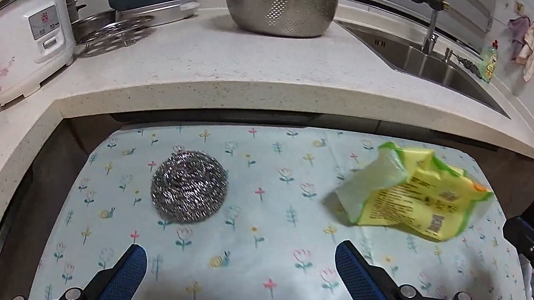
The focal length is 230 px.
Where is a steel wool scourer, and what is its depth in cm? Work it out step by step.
Pixel: (188, 188)
Opposite edges: (151, 181), (227, 192)
Size in the image = sqrt((227 - 151)^2 + (192 - 181)^2) = 77 px
Physical size ≈ 7.5 cm
Distance = focal length * physical size / size in the image = 230 * 7.5 / 77 = 22.4 cm
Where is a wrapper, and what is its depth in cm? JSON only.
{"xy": [416, 195], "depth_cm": 17.4}
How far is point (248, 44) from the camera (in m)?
0.35
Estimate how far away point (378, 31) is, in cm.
59.3
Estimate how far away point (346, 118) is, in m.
0.29
